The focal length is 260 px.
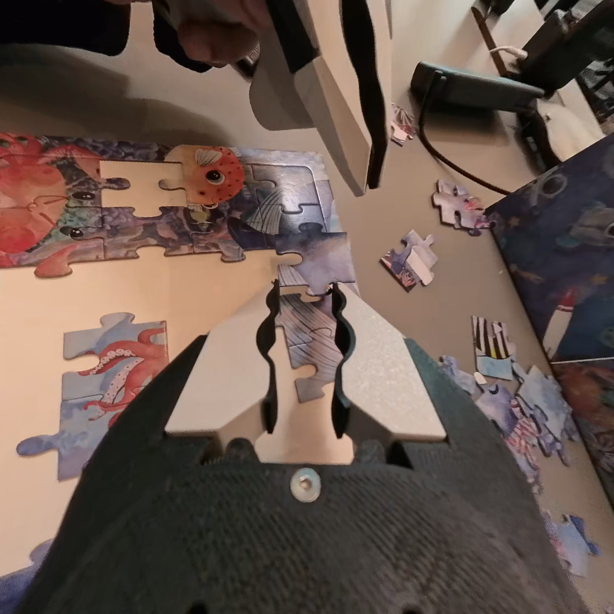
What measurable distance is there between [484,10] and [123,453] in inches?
25.36

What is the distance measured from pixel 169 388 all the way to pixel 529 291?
0.931 feet

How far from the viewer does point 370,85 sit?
123 millimetres

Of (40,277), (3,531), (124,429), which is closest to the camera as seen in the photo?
(124,429)

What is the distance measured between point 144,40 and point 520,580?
328mm

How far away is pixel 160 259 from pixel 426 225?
0.21 metres

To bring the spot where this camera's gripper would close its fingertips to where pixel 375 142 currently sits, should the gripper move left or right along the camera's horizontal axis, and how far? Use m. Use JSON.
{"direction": "right", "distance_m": 0.035}

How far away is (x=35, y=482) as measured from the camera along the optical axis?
0.11 metres

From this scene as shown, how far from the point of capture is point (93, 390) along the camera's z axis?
12.9 centimetres

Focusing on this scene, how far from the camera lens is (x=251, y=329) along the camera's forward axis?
9.6cm

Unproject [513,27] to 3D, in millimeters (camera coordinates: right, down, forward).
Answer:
(312, -422, 389)

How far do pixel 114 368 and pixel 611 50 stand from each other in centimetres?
60.6

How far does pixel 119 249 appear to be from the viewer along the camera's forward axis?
150mm

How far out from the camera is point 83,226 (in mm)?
148

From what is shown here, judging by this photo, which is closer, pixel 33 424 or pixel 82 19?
pixel 33 424

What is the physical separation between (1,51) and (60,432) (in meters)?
0.23

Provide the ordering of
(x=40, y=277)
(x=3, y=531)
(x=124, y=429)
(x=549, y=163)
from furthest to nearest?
(x=549, y=163) → (x=40, y=277) → (x=3, y=531) → (x=124, y=429)

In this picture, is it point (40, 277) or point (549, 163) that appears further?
point (549, 163)

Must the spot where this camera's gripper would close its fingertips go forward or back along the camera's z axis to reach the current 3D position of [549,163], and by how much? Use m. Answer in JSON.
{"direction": "forward", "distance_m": 0.147}

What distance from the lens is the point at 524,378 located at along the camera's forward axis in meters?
0.21

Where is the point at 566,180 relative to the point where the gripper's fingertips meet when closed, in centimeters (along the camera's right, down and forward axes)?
(20.0, -8.4, 4.6)

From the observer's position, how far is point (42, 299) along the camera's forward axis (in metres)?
0.13

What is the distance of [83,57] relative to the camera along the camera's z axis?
0.579 feet

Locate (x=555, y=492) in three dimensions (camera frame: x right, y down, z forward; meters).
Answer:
(0.181, 0.136, 0.188)

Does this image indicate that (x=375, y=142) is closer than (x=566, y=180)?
Yes

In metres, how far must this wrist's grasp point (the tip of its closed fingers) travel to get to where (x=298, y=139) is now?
0.14

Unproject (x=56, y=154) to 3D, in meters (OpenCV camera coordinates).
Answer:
(-0.150, -0.091, 0.154)
